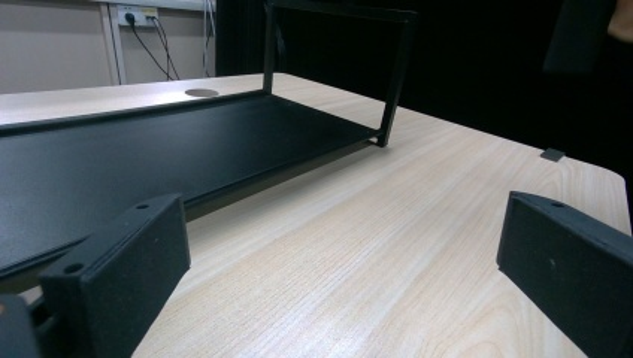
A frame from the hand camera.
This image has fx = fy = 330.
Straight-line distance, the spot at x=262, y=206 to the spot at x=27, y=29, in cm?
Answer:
From the spot at x=262, y=206 to the spot at x=27, y=29 it is 147.7 centimetres.
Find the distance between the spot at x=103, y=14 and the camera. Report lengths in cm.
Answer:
Seen from the camera, the spot at x=103, y=14 lies at a depth of 131.9 centimetres.
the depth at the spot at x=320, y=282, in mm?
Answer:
In camera coordinates, the spot at x=320, y=282 has a depth of 182 millimetres.
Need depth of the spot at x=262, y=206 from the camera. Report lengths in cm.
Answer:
The spot at x=262, y=206 is at a depth of 24.2 centimetres.
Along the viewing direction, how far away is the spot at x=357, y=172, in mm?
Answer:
From the lens, the spot at x=357, y=172 is about 314 millimetres away.
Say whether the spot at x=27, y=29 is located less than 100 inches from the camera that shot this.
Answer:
yes
